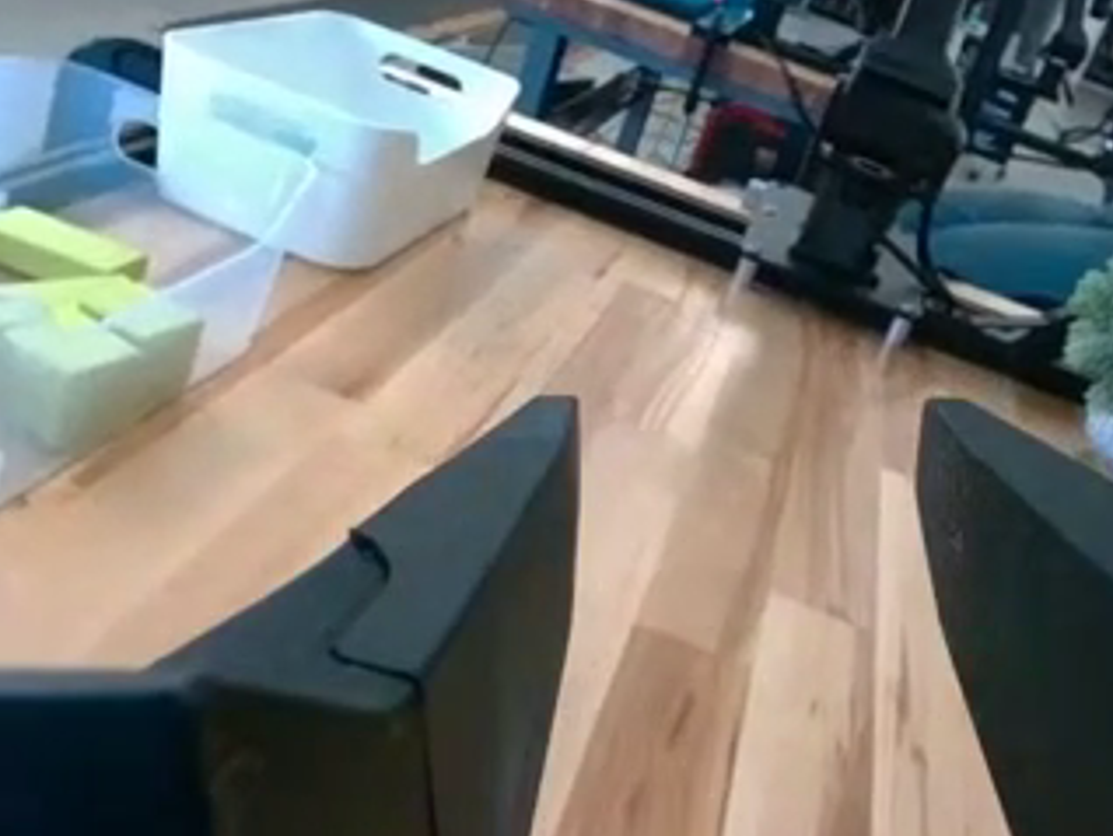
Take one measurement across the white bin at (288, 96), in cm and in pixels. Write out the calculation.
Real span ≈ 17.9 cm
Edge pixels: (167, 71), (472, 193)
Span in pixels = sqrt((472 - 167)^2 + (193 - 71)^2) = 328 px
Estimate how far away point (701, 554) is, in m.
0.438
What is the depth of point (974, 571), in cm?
9.2
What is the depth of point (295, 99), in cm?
53.2
